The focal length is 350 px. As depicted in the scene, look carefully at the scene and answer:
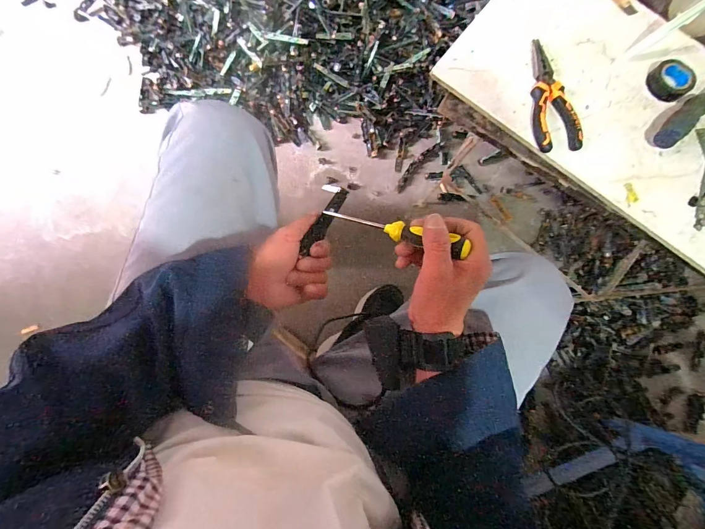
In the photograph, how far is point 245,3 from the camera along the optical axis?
0.797m

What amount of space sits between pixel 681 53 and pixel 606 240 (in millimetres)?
490

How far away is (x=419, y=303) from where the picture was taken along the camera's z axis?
338mm

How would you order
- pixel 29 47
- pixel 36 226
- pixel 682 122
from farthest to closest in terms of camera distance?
pixel 29 47 > pixel 36 226 > pixel 682 122

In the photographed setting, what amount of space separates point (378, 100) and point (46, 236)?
2.830 ft

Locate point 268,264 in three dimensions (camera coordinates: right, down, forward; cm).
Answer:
(-8.7, 0.0, 35.8)

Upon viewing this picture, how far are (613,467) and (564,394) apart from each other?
0.923ft

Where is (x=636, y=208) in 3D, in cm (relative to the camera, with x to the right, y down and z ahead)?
(36.3, -7.2, 44.2)

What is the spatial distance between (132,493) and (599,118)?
0.608m

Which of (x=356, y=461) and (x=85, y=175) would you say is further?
(x=85, y=175)

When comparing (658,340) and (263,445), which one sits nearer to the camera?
(263,445)

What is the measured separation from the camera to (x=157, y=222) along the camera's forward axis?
36.0cm

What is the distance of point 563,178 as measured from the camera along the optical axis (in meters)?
0.448

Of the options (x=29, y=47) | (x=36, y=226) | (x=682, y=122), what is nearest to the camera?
(x=682, y=122)

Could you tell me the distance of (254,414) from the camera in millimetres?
304

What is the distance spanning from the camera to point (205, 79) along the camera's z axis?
2.884 feet

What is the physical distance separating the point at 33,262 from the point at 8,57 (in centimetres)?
57.4

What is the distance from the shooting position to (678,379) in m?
0.791

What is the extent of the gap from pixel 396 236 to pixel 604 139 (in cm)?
32.7

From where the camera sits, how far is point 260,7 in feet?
2.623

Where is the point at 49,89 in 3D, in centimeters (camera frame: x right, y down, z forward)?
(-79.0, -45.7, 90.0)

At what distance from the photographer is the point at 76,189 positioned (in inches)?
32.72

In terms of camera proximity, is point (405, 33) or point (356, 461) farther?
point (405, 33)
